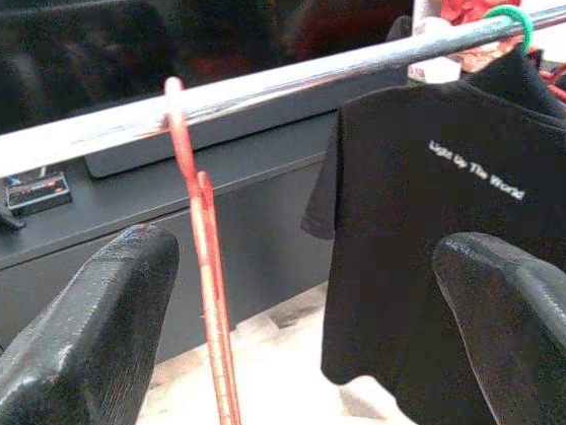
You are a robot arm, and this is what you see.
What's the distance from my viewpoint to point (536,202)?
37.4 cm
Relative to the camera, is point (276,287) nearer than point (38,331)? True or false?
false
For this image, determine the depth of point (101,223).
61.8 cm
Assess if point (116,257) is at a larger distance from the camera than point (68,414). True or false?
true
